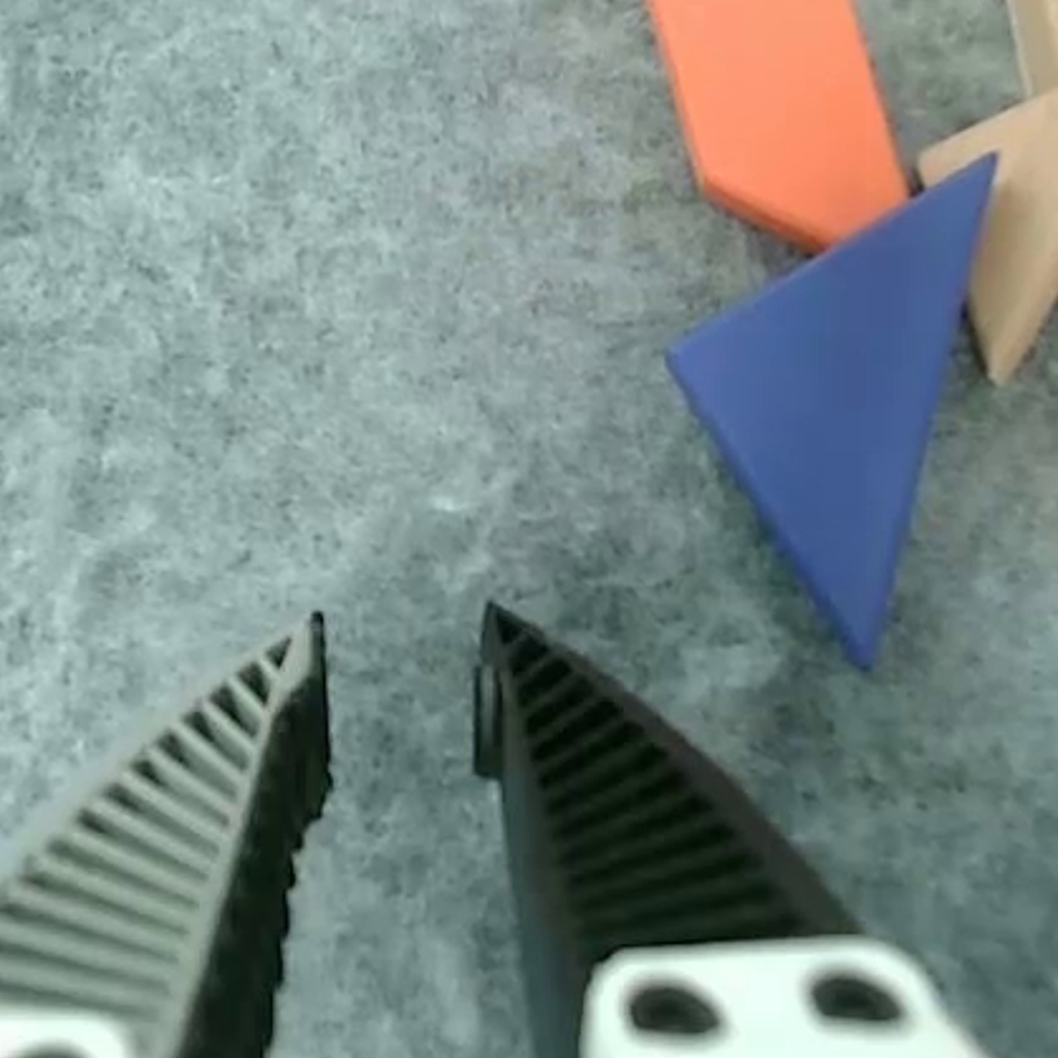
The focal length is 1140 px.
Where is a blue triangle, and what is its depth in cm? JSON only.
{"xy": [842, 387], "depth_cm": 14.3}
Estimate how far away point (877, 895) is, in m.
0.142
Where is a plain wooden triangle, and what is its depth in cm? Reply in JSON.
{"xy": [1054, 185], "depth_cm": 14.6}
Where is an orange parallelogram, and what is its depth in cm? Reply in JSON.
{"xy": [761, 49], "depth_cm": 15.6}
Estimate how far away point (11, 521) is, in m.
0.157
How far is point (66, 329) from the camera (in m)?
0.163
